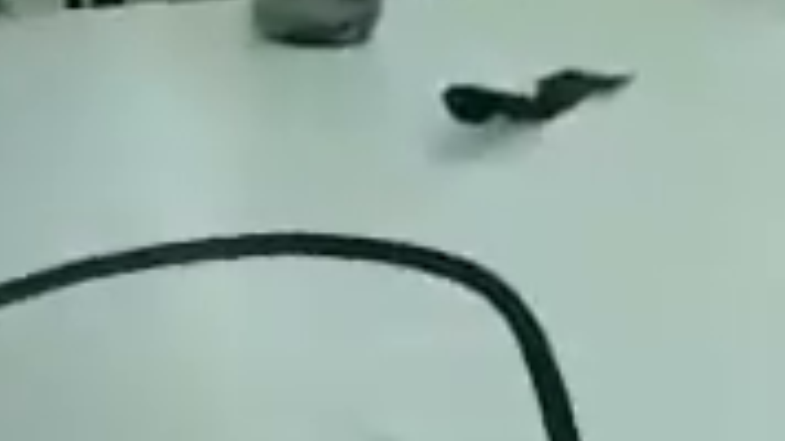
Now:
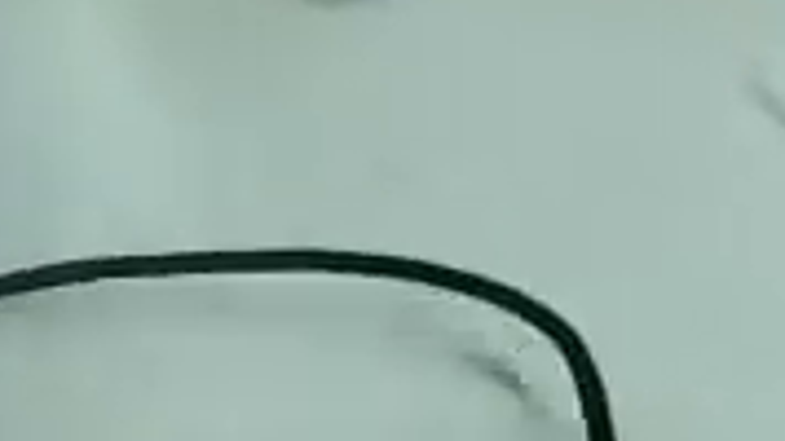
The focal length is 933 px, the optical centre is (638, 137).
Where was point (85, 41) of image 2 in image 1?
[205, 197]
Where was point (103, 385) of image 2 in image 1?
out of view
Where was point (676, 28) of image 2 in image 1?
out of view
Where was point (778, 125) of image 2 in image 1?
out of view
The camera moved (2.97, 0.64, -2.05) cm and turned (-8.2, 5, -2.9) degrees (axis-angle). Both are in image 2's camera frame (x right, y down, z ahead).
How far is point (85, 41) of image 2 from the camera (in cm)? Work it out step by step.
Same point in image 1: (205, 197)
Lens distortion: too large to triangulate
Depth by eye ≈ 27.6 cm
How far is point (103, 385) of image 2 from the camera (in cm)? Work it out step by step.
Same point in image 1: out of view, so can't triangulate
Depth by eye ≈ 14.8 cm
